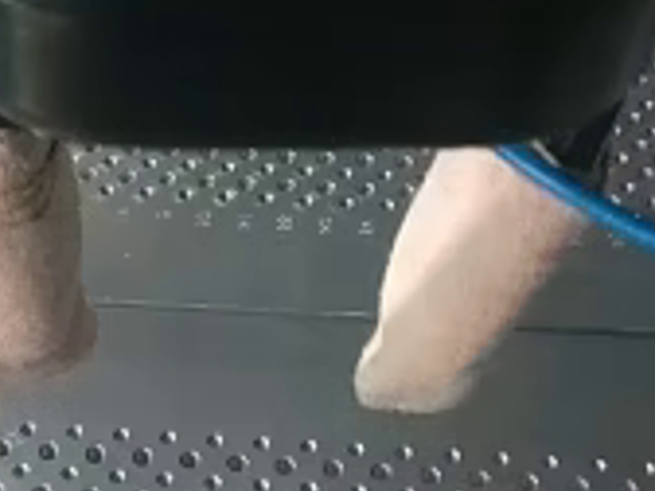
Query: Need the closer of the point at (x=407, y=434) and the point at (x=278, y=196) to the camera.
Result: The point at (x=407, y=434)
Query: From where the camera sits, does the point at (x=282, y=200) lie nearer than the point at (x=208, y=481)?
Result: No
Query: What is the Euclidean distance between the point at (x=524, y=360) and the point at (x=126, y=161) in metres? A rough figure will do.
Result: 0.22 m
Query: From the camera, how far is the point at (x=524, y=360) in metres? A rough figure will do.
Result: 0.55 m
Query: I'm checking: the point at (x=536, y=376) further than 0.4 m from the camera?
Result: Yes
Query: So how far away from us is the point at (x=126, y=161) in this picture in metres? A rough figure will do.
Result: 0.60 m
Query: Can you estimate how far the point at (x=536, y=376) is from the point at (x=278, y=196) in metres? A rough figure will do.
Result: 0.15 m
